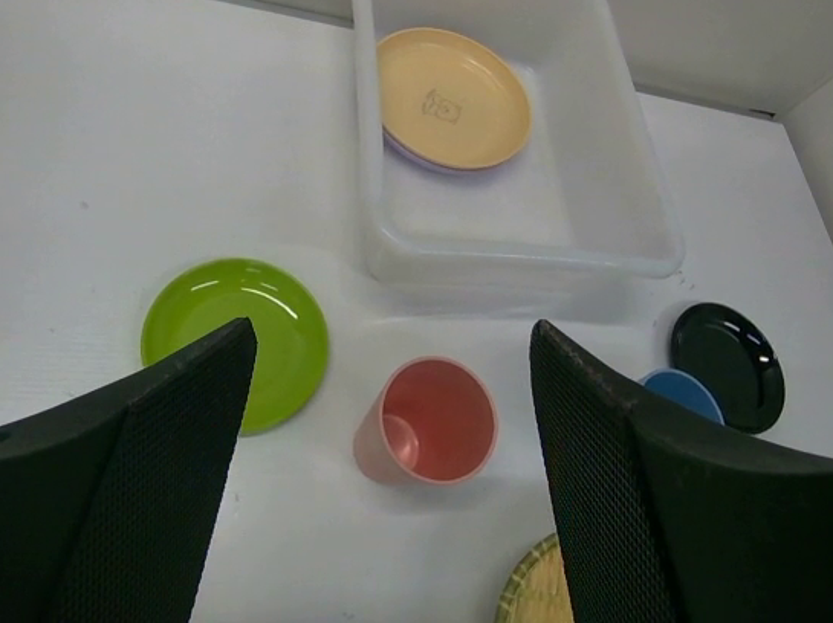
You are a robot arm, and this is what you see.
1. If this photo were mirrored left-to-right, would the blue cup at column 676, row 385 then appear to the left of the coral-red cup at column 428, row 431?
Yes
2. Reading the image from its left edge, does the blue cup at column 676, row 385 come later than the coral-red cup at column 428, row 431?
Yes
